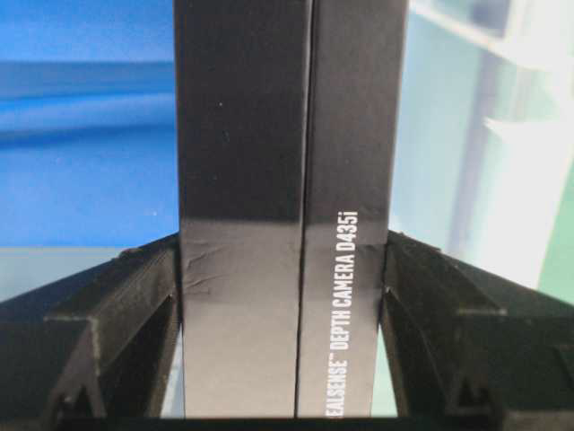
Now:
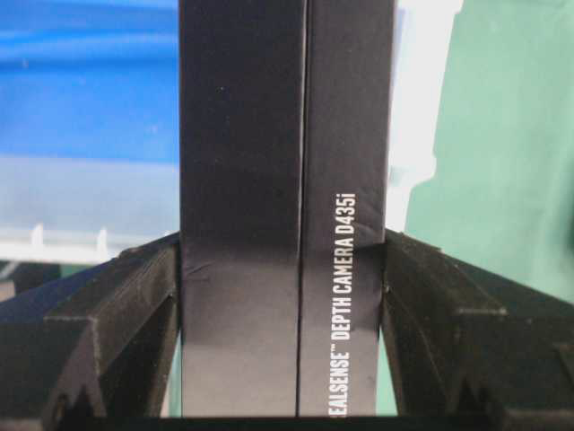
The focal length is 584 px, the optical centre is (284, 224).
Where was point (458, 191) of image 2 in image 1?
hidden
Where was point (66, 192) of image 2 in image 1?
hidden
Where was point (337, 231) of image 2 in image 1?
moved
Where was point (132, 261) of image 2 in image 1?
on the gripper
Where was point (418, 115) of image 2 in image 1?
hidden
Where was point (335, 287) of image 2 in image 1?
moved
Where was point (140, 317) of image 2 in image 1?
on the gripper
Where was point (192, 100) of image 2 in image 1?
moved
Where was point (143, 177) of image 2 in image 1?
hidden
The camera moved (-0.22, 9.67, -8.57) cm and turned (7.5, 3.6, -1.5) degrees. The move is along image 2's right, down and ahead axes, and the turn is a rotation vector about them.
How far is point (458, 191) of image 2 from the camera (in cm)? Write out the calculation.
Same point in image 1: hidden, so can't triangulate
Estimated depth ≈ 44.9 cm
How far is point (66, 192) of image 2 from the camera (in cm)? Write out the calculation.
Same point in image 1: hidden, so can't triangulate
Estimated depth ≈ 40.5 cm
